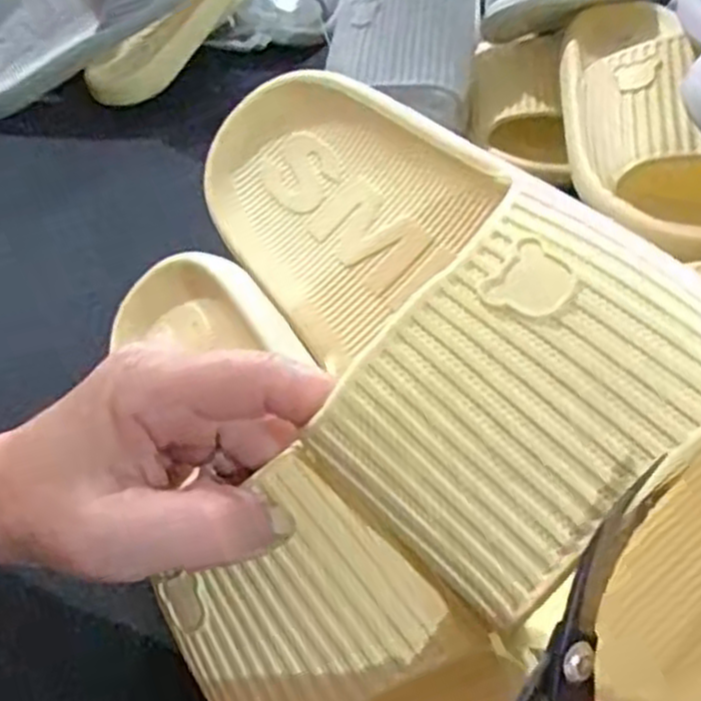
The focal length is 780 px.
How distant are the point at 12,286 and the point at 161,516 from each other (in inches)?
24.12

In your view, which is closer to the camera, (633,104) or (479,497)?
(479,497)

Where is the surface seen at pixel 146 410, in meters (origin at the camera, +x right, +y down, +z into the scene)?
(-0.056, 0.017, 0.212)

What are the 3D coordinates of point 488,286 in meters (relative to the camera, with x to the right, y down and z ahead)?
(0.035, -0.017, 0.206)

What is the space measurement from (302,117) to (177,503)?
6.42 inches

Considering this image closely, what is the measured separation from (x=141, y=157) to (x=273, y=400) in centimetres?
46.5

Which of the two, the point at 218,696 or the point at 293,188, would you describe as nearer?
the point at 218,696

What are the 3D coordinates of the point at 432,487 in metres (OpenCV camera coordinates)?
(0.021, 0.035, 0.202)

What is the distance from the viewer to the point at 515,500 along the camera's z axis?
0.20 metres

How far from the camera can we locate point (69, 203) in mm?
664

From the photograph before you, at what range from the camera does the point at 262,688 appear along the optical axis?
0.23m

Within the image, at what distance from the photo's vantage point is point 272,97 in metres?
0.30

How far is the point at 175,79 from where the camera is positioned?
0.61 m

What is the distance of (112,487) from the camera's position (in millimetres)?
211

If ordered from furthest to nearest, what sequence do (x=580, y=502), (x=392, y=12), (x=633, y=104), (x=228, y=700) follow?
(x=392, y=12) → (x=633, y=104) → (x=228, y=700) → (x=580, y=502)

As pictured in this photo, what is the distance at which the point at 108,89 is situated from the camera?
596 millimetres

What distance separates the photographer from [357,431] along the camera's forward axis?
0.671 feet

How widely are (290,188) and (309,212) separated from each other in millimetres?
16

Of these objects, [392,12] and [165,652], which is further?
[392,12]

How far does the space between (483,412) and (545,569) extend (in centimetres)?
4.1

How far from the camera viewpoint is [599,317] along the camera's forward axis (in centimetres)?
20.3

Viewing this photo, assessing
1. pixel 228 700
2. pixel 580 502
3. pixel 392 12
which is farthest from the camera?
pixel 392 12

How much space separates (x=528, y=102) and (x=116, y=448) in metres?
0.46
